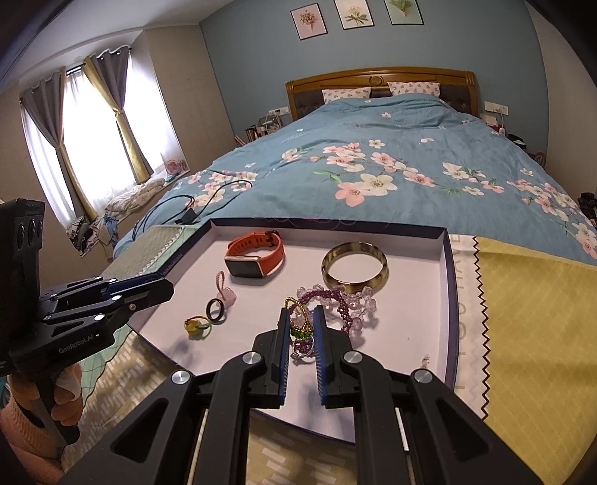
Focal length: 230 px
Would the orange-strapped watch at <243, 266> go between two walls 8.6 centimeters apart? Yes
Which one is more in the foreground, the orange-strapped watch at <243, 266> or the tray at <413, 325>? tray
